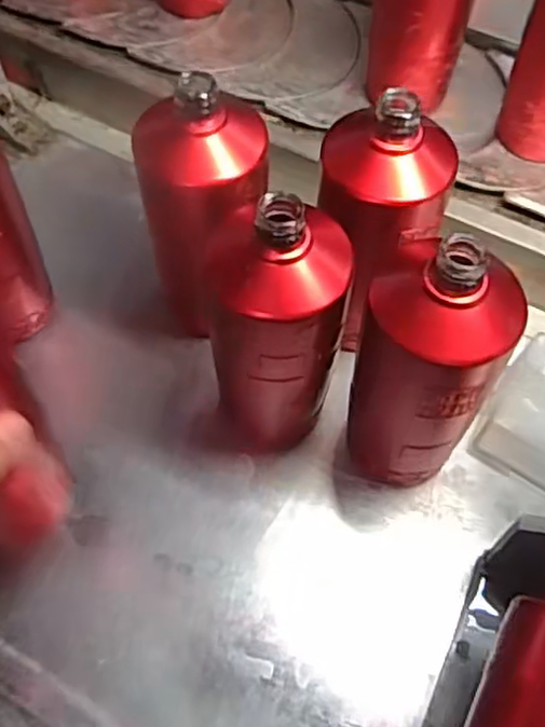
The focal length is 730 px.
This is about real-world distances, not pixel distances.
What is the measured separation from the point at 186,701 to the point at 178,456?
0.156m

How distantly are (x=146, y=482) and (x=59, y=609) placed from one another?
96 millimetres

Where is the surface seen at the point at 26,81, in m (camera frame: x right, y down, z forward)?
(-0.252, -0.290, 0.729)

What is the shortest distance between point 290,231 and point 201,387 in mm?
215

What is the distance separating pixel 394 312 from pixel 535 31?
0.318 meters

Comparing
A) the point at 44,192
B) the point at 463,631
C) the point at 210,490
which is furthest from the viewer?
the point at 44,192

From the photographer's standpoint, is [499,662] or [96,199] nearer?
[499,662]

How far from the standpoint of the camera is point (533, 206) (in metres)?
0.592

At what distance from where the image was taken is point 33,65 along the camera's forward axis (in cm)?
72.4

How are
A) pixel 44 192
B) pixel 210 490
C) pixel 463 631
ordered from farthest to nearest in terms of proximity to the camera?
pixel 44 192
pixel 210 490
pixel 463 631

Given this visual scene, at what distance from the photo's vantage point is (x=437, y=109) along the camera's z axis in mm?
656

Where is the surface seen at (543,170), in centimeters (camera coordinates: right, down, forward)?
(23.7, -16.9, 62.4)

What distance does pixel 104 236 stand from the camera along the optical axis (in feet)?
2.314

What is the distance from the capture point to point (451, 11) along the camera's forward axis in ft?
1.843

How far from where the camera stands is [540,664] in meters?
0.359

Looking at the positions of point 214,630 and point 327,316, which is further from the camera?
point 214,630

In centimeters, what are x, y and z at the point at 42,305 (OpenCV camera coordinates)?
(-17.7, -4.5, 56.1)

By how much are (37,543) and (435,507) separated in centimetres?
27.0

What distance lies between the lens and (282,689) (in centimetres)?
45.3

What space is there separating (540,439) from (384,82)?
1.075 feet

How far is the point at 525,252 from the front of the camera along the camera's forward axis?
0.578 m

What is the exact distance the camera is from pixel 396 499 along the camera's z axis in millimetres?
516

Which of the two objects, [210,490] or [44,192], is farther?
[44,192]
